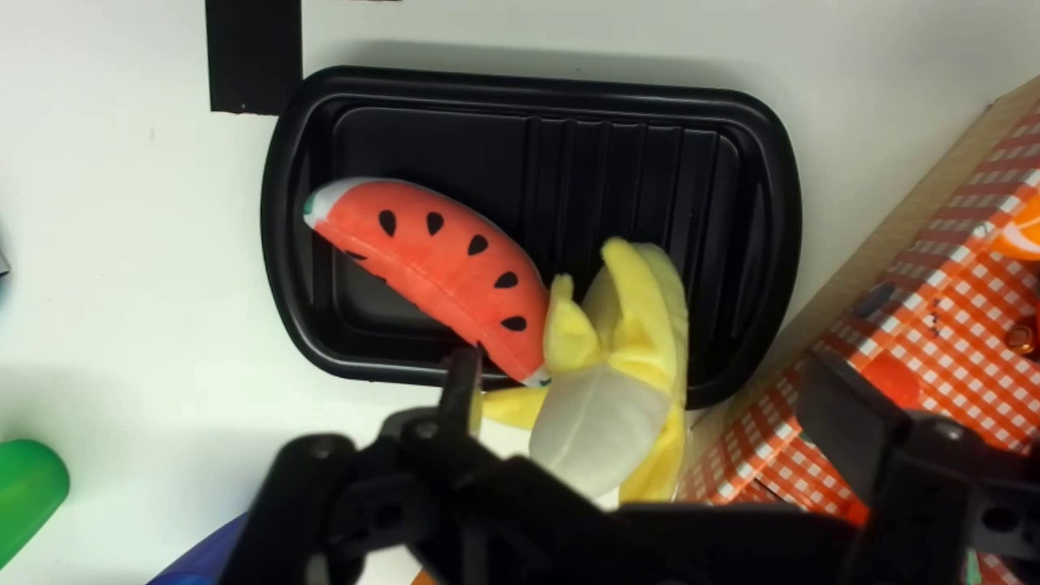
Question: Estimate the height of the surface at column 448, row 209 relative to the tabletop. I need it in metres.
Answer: 0.038

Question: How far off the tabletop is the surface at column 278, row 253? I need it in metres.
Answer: 0.029

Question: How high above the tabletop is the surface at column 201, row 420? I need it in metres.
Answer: 0.000

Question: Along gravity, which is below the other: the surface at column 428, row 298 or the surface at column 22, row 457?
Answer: surface at column 22, row 457

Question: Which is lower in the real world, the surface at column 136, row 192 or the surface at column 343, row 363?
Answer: surface at column 136, row 192

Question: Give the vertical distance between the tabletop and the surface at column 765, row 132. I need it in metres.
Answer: 0.028

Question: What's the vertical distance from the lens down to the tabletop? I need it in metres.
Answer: 0.314

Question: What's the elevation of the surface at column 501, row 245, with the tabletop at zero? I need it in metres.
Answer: 0.040

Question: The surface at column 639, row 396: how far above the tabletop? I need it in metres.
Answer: 0.082

